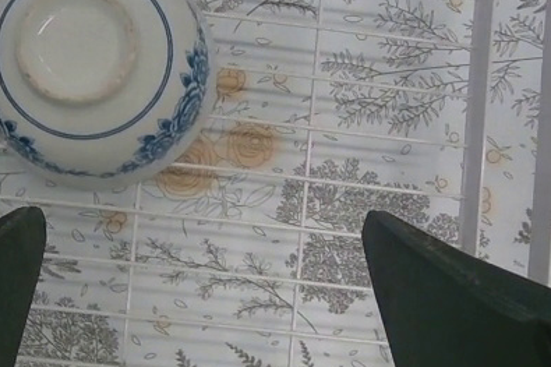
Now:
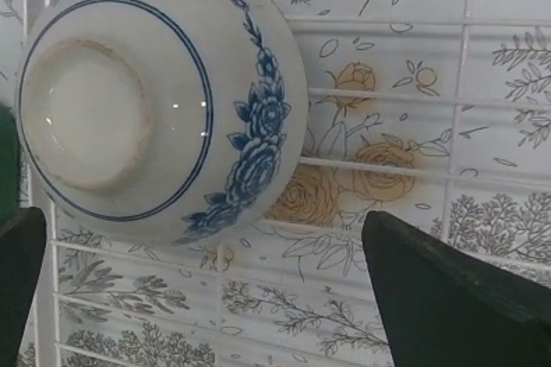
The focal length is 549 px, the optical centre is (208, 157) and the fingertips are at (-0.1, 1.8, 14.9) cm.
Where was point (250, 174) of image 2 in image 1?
[187, 110]
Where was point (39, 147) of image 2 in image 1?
[30, 65]
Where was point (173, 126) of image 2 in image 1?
[148, 58]
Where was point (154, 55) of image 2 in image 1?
[138, 6]
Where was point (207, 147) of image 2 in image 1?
[166, 80]
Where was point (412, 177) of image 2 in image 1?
[270, 149]
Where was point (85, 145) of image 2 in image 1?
[74, 66]
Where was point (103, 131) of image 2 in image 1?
[93, 56]
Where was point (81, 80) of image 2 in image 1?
[76, 16]
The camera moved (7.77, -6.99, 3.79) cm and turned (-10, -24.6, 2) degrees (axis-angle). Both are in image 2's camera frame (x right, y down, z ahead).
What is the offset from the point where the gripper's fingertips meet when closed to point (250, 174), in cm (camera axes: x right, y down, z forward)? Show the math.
Same point in image 1: (187, 110)
Lens distortion: small
Corrected for the turn = (187, 110) rotated by (10, 24.6, -2) degrees = (435, -2)
Parallax in x = 435 - 250 = 185 px
Pixels from centre = 435 - 208 = 227 px
Depth = (focal length · move right - pixels from centre · move ahead) / parallax = (549 · 7.77 - 227 · 3.79) / 185 = (4265.73 - 860.33) / 185 = 3405.4 / 185 = 18.4 cm
Right of the camera = (x - centre x) · depth / focal length = (250 - 208) · 18.4 / 549 = 1.4 cm
Down from the camera = (y - centre y) · depth / focal length = (174 - 157) · 18.4 / 549 = 0.6 cm
Offset = (right, down, depth) - fingertips = (1.4, 0.6, 18.4) - (-0.1, 1.8, 14.9) = (1.5, -1.2, 3.5) cm
Would the fingertips close on that exact spot? no
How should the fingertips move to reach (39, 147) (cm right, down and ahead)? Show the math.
Same point in image 1: (30, 65)
Lens distortion: small
Corrected for the turn = (30, 65) rotated by (10, 24.6, -2) degrees = (265, -30)
Parallax in x = 265 - 39 = 226 px
Pixels from centre = 265 - 208 = 57 px
Depth = (focal length · move right - pixels from centre · move ahead) / parallax = (549 · 7.77 - 57 · 3.79) / 226 = (4265.73 - 216.03) / 226 = 4049.7 / 226 = 17.9 cm
Right of the camera = (x - centre x) · depth / focal length = (39 - 208) · 17.9 / 549 = -5.5 cm
Down from the camera = (y - centre y) · depth / focal length = (147 - 157) · 17.9 / 549 = -0.3 cm
Offset = (right, down, depth) - fingertips = (-5.5, -0.3, 17.9) - (-0.1, 1.8, 14.9) = (-5.4, -2.1, 3.0) cm
Would the fingertips close on that exact spot? no
